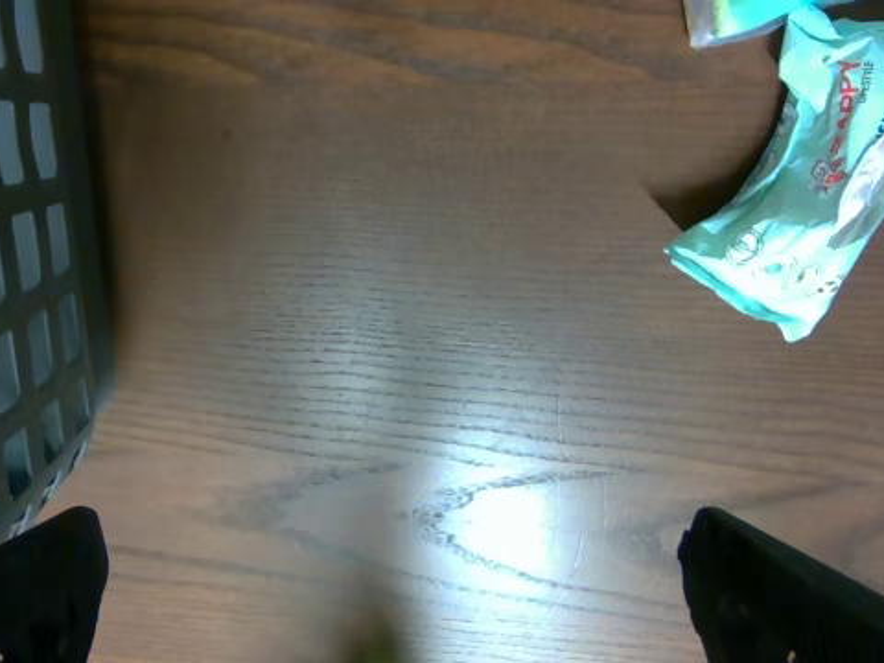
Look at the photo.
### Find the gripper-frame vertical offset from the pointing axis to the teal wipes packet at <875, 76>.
2.4 in up

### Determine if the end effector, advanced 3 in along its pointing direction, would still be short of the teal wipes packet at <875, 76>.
yes

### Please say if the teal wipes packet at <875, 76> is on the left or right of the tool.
right

